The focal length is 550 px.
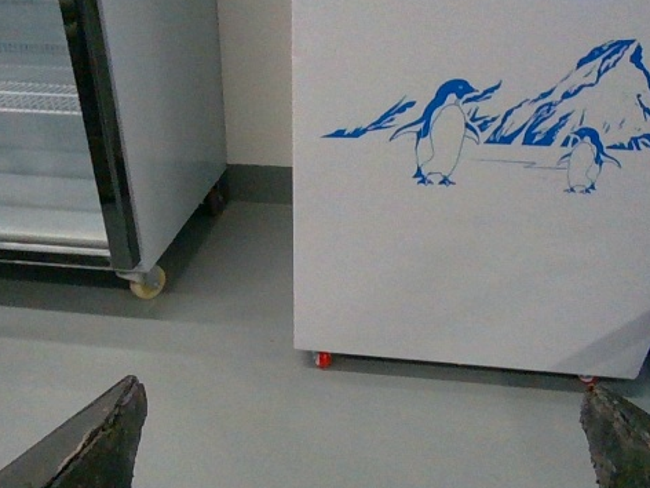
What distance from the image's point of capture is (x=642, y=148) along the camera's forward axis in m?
0.639

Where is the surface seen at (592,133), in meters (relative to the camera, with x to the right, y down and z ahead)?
(0.303, -0.125, 0.637)

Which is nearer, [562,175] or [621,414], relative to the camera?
[621,414]

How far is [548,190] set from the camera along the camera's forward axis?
0.672 metres

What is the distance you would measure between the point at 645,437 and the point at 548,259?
2.216 ft

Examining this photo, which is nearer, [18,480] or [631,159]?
[18,480]

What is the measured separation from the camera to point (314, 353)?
2.942 ft

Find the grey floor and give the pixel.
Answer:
(355, 443)

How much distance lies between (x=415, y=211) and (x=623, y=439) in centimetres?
63.5

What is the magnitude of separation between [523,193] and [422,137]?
0.475 feet

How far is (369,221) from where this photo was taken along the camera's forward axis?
2.383 ft

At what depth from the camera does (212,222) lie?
1311mm

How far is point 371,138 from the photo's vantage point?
67.0cm

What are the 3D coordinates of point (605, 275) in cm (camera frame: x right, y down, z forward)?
(36.3, 4.1, 71.5)

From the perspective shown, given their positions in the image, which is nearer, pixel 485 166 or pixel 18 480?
pixel 18 480

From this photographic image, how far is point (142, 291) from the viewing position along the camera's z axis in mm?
1008

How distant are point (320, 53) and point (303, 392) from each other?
1.548ft

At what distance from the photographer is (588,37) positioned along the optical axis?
0.598 meters
